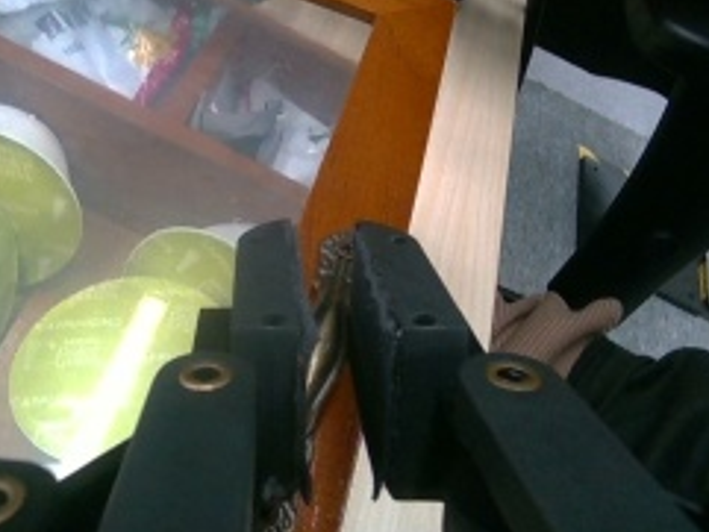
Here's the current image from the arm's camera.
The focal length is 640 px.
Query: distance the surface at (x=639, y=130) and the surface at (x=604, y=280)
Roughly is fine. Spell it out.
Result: One hundred fifty-two centimetres.
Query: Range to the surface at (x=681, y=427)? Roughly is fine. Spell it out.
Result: Thirty centimetres.
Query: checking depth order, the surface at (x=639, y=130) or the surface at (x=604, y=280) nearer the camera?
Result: The surface at (x=604, y=280).
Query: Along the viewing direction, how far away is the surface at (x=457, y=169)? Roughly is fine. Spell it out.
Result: Thirty centimetres.
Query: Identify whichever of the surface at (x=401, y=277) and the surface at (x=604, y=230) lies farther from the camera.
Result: The surface at (x=604, y=230).
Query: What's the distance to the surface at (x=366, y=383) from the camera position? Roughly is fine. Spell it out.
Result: Nine centimetres.
